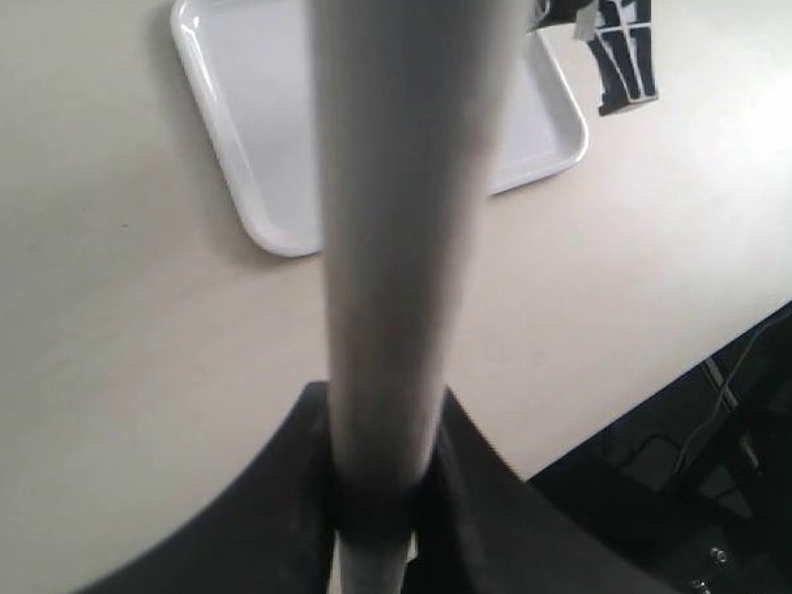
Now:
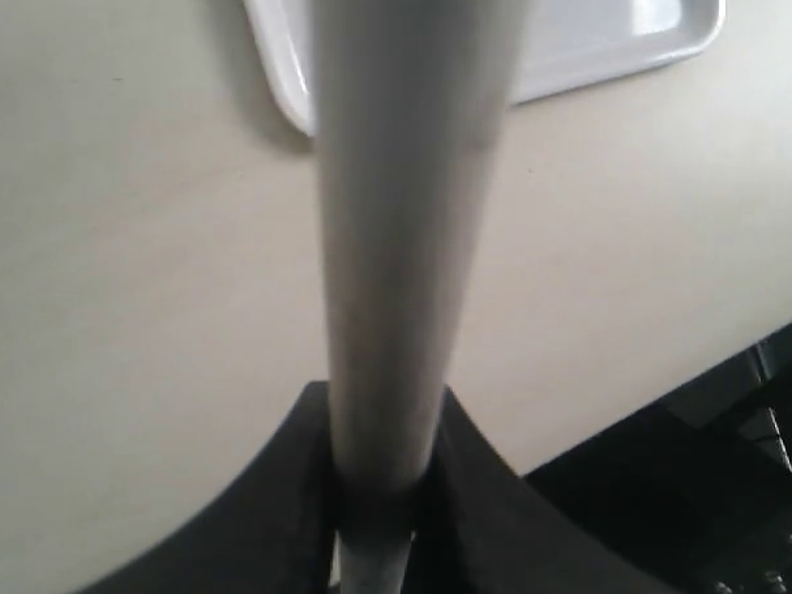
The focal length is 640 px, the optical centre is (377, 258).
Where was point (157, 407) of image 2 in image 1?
[161, 481]
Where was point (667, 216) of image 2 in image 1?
[570, 292]
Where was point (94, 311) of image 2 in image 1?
[110, 405]
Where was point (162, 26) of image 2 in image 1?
[159, 186]
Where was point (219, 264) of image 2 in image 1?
[208, 359]
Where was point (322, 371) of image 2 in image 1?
hidden
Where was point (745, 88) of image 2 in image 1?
[618, 188]
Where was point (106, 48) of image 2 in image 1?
[117, 206]
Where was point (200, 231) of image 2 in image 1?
[191, 335]
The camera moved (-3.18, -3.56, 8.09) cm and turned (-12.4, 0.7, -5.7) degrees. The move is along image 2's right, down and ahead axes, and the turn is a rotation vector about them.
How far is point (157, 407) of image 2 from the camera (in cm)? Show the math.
Match in image 1: (161, 481)
Lens distortion: small
Without the rotation = (161, 481) rotated by (12.4, -0.7, 5.7) degrees = (149, 314)
Disparity in y = 314 − 407 = -93 px
Pixels from centre = 314 − 258 = 56 px
Depth = (focal length × move down − pixels from centre × move ahead) ÷ disparity = (640 × (-3.56) − 56 × 8.09) ÷ (-93) = (-2278.4 − 453.04) ÷ (-93) = -2731.44 ÷ (-93) = 29.4 cm
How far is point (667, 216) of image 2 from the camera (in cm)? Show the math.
Match in image 1: (570, 292)
Lens distortion: small
Without the rotation = (570, 292) rotated by (12.4, -0.7, 5.7) degrees = (566, 172)
Disparity in x = 566 − 667 = -101 px
Pixels from centre = 566 − 377 = 189 px
Depth = (focal length × move right − pixels from centre × move ahead) ÷ disparity = (640 × (-3.18) − 189 × 8.09) ÷ (-101) = (-2035.2 − 1529.01) ÷ (-101) = -3564.21 ÷ (-101) = 35.3 cm
